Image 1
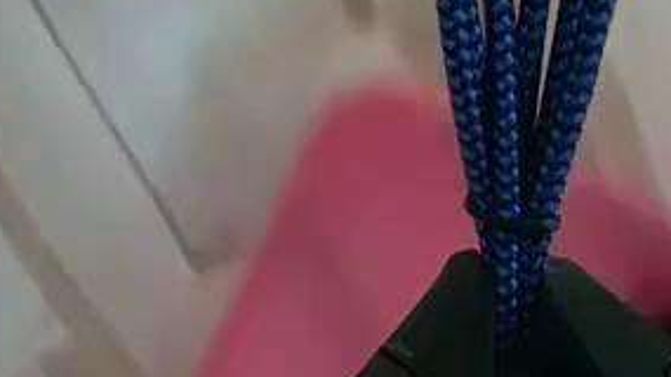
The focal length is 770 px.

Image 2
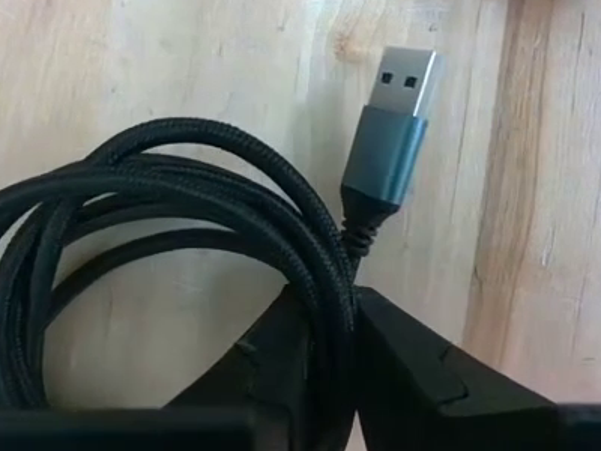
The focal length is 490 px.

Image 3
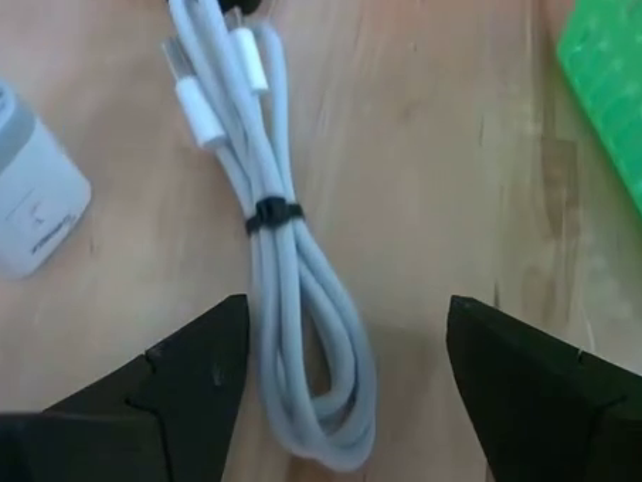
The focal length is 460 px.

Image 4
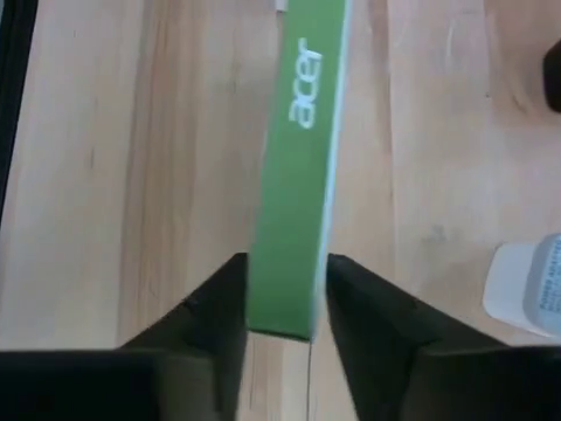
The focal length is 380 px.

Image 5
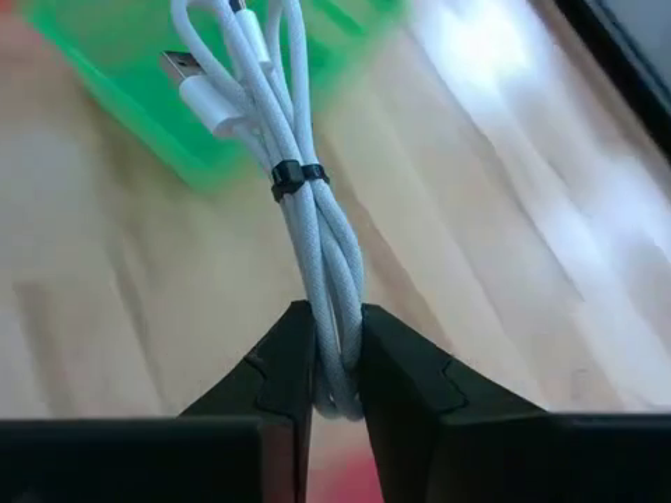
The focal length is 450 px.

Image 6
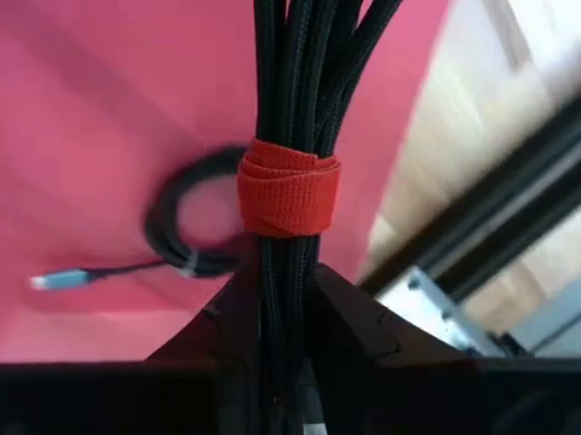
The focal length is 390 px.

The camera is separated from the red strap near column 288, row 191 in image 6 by 80 millimeters.
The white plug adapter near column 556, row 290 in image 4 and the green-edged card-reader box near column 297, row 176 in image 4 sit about 95 millimeters from each other.
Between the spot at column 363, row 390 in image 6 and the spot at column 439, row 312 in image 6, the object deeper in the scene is the spot at column 439, row 312 in image 6.
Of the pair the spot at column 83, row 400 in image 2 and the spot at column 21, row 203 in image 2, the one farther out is the spot at column 83, row 400 in image 2.
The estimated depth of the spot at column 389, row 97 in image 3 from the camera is 128 millimeters.
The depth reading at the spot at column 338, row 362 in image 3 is 98 millimeters.
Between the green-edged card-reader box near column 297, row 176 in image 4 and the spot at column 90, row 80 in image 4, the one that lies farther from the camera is the spot at column 90, row 80 in image 4.
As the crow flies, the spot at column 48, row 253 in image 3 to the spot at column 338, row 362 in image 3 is 71 millimeters.
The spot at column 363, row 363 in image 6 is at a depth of 63 millimeters.
